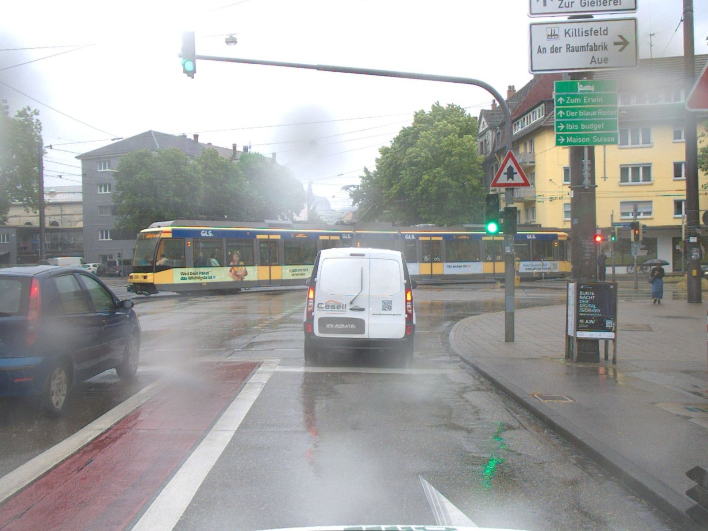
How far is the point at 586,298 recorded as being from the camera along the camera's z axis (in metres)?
11.5

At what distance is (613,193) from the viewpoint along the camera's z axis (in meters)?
11.5

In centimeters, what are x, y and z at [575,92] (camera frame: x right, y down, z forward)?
(357, -266, 1145)

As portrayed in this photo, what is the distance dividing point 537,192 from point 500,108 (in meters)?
1.47

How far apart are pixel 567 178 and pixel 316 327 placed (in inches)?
187

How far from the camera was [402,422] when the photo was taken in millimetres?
10494

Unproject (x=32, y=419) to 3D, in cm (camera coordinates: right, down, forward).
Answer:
(-301, 138, 676)

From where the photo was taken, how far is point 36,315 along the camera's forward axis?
6870 millimetres

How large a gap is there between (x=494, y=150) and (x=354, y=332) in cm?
388

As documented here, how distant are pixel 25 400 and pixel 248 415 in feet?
6.94

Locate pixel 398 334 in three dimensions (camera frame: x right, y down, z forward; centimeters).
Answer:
(67, 98, 1069)

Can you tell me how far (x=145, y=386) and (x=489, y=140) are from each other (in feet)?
21.9

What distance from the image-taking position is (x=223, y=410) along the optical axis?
7465mm

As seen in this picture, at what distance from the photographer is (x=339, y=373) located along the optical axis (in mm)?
10624

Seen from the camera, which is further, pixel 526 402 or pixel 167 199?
pixel 167 199

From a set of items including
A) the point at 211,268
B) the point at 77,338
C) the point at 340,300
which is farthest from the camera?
the point at 211,268

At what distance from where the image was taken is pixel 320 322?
1074 cm

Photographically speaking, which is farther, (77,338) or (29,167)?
(29,167)

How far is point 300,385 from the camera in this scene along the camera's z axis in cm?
1061

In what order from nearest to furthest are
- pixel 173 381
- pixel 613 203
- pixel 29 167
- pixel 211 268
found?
pixel 173 381
pixel 613 203
pixel 211 268
pixel 29 167

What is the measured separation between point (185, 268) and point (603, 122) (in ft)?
77.5

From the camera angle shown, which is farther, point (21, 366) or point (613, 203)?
point (613, 203)

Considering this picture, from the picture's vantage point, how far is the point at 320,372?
10.6 m
